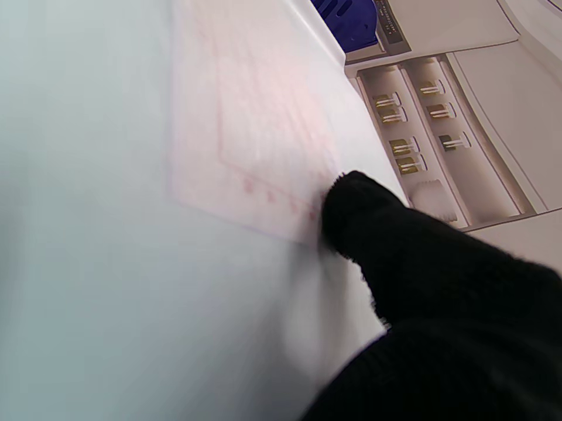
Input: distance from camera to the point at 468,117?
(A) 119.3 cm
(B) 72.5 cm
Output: B
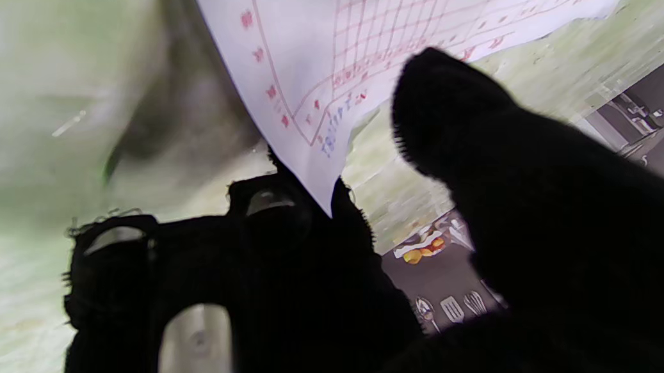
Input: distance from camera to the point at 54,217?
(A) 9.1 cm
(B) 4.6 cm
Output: A
